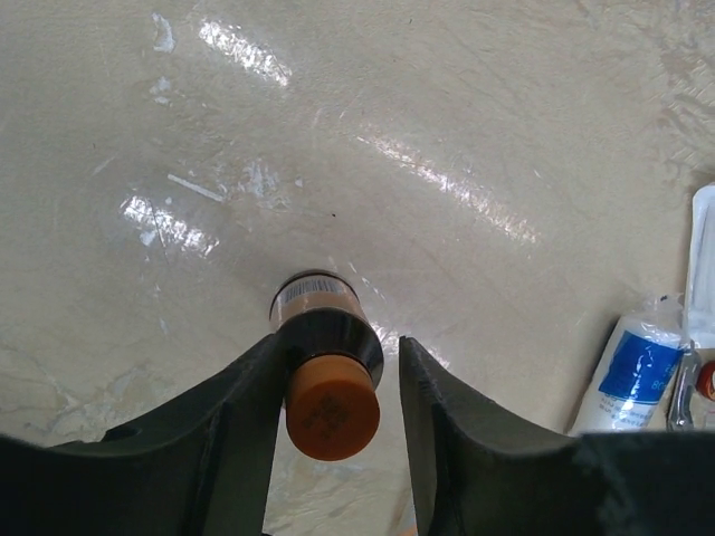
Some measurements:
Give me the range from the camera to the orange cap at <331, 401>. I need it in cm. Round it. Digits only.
12
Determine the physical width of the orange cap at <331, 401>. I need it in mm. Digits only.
26
